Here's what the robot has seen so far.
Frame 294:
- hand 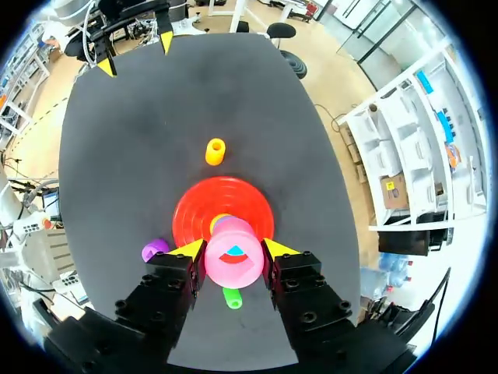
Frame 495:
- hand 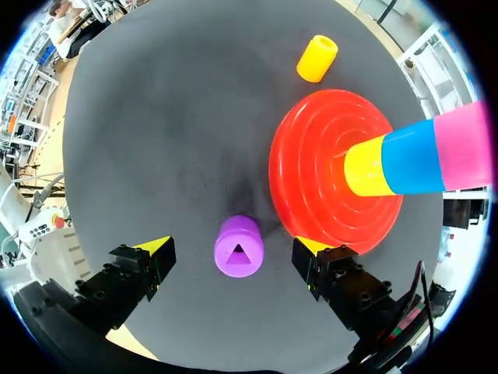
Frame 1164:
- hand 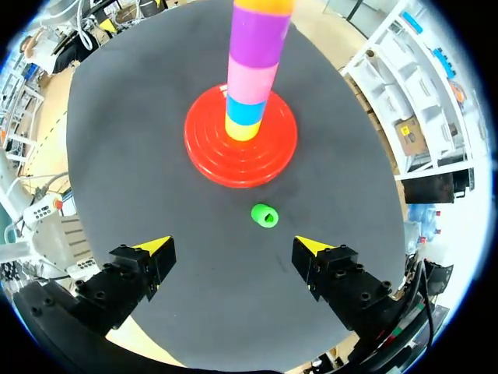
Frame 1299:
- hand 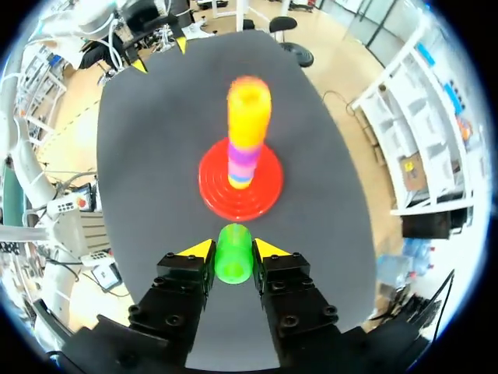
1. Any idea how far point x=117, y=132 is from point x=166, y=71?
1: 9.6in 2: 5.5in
1
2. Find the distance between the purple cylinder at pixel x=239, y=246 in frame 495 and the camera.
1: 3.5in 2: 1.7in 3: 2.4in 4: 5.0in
1
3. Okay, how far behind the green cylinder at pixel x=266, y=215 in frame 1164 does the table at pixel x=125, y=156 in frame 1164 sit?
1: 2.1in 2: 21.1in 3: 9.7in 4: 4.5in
1
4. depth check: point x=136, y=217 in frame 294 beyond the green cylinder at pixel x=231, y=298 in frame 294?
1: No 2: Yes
2
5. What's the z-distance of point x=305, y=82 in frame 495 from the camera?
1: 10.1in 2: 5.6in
2
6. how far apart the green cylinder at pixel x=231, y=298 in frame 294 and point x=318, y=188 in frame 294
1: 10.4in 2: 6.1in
1
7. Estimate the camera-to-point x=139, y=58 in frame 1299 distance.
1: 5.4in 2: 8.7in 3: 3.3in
2
